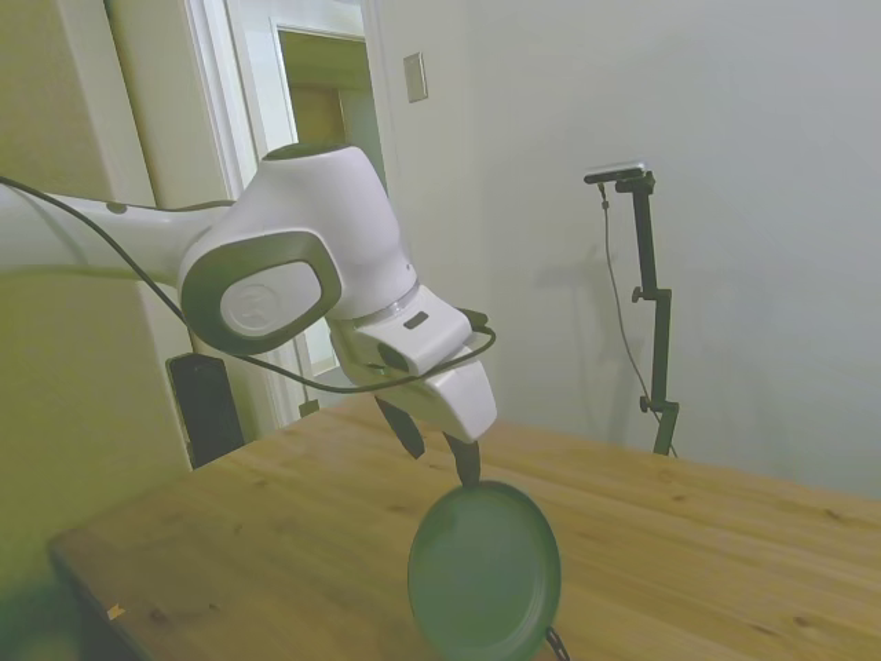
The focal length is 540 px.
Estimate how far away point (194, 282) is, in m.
0.361
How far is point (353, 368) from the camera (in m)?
0.552
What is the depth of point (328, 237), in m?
0.392
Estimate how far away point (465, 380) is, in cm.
42.8
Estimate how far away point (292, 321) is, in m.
0.386
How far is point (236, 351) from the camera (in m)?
0.392
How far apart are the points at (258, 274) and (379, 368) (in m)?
0.146
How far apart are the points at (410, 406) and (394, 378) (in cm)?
3.1
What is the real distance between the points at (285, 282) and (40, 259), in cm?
19.3
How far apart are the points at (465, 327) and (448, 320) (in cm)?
1.5
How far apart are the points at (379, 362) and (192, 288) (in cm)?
15.3
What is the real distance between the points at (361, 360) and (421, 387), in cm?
5.6
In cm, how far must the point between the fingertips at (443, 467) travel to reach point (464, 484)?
5.3
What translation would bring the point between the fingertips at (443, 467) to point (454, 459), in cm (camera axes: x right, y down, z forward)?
1.0, -2.5, -6.6
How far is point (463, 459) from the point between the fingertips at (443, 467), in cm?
7.3
